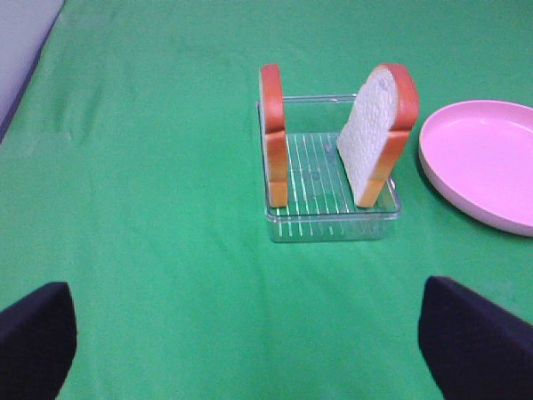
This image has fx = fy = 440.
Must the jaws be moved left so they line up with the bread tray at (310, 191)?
no

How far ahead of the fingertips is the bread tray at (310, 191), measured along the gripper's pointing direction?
14.8 in

